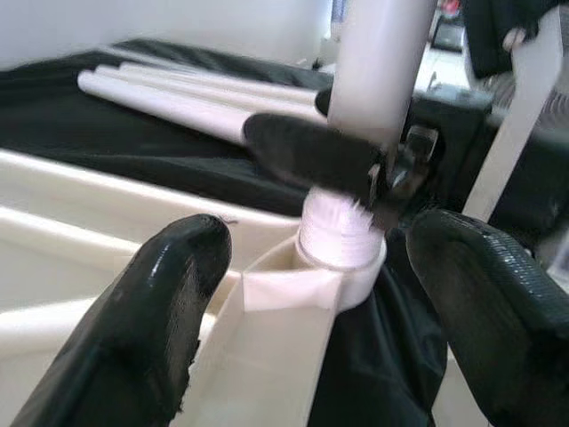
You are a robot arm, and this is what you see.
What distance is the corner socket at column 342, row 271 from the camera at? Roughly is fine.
About 8 in from the camera.
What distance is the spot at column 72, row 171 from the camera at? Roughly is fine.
About 11 in from the camera.
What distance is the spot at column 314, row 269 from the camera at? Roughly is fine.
About 8 in from the camera.
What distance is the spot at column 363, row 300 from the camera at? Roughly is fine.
About 9 in from the camera.
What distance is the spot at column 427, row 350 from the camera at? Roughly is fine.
About 8 in from the camera.
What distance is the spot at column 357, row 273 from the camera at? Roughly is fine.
About 8 in from the camera.
